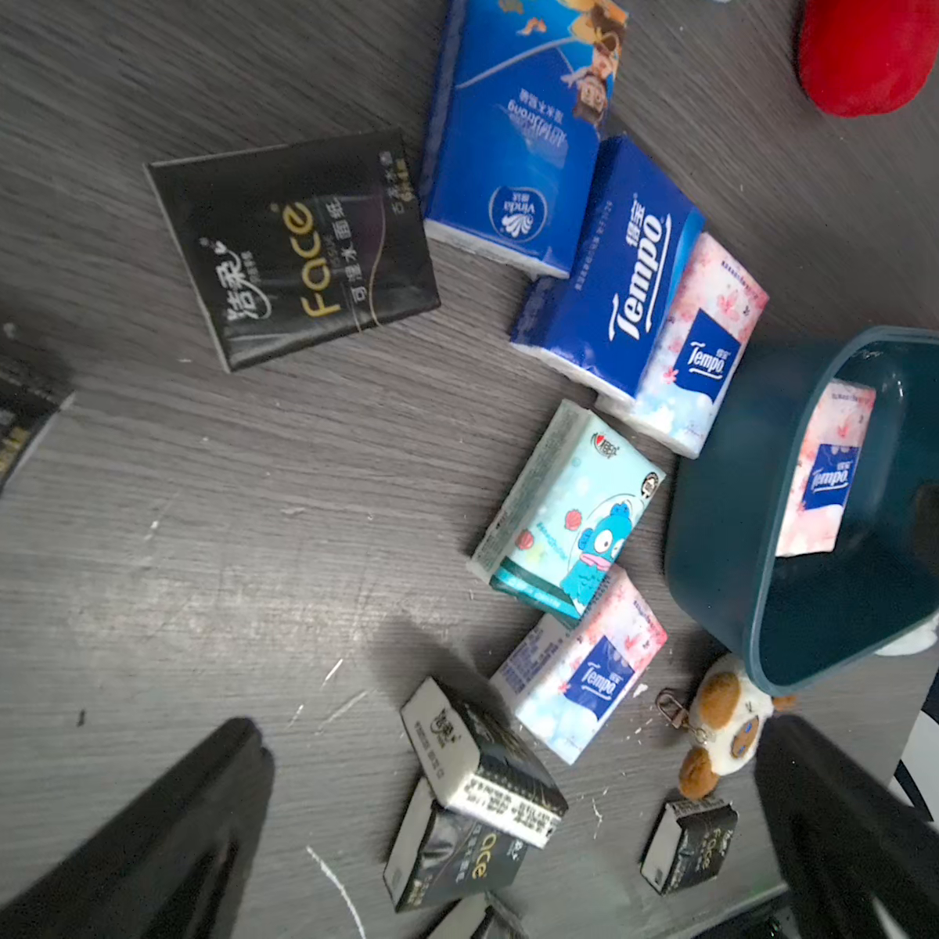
### Rotate the picture 90 degrees anticlockwise: which edge, bottom or top, is the red plush apple at (867, 53) now closer to?
Top

### Suppose the dark blue pack at (591, 318) is dragged straight away from the red plush apple at (867, 53). Which way does it move in the camera's view, right or left?
Left

